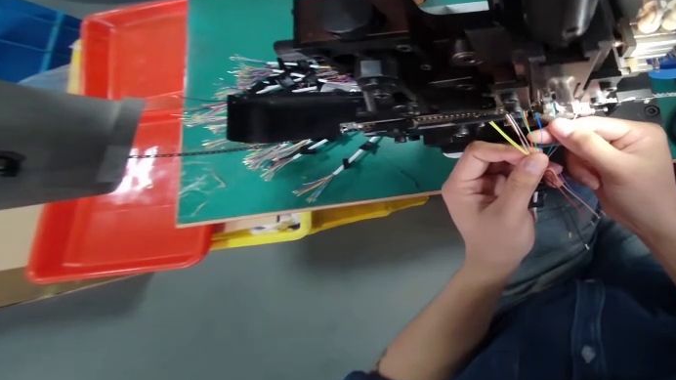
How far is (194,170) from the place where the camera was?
49.5cm

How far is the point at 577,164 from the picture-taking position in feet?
0.57

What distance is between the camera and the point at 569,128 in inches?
6.31

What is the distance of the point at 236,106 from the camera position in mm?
258

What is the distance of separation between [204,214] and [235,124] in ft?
0.79

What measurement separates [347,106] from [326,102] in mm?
13

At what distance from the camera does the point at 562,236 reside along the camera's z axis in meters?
0.34

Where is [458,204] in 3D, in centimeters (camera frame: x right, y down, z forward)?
(7.6, 2.1, 24.0)

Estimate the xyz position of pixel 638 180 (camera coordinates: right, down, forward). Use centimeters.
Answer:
(16.8, 0.4, 14.3)

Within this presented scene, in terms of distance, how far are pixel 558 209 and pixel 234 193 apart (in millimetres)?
359

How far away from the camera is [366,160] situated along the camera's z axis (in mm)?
388

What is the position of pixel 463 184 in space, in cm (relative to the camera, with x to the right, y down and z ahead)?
(7.8, 0.1, 23.2)

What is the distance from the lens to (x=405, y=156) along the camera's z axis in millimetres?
364

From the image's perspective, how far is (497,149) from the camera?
7.96 inches

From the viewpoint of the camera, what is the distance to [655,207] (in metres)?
0.15
